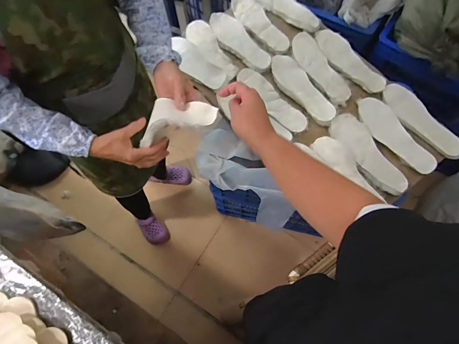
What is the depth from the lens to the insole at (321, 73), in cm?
88.7
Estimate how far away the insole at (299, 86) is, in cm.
87.0
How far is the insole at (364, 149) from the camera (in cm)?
79.8
